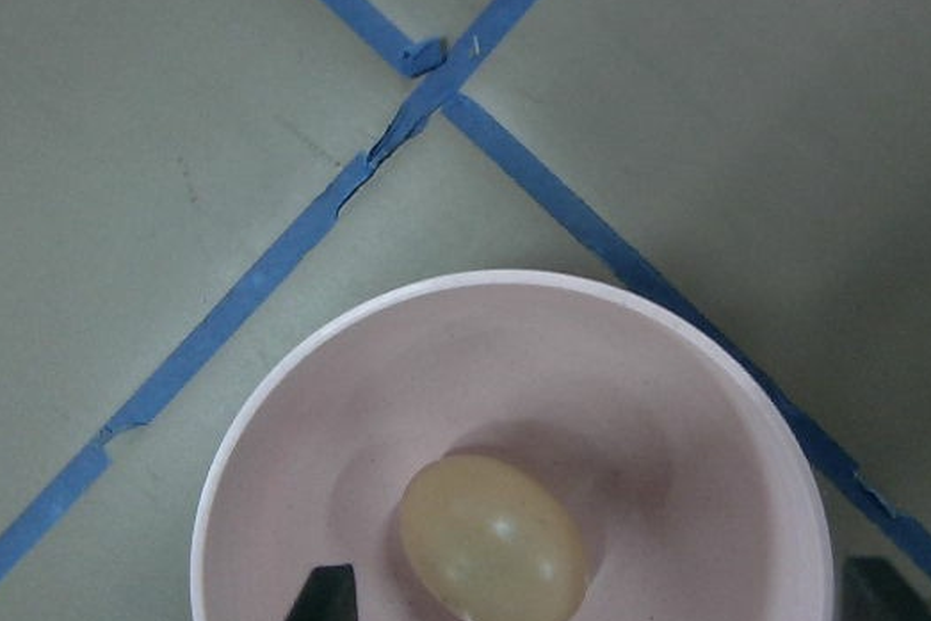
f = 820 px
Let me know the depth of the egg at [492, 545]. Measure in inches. About 8.4 in.
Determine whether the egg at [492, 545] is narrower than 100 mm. Yes
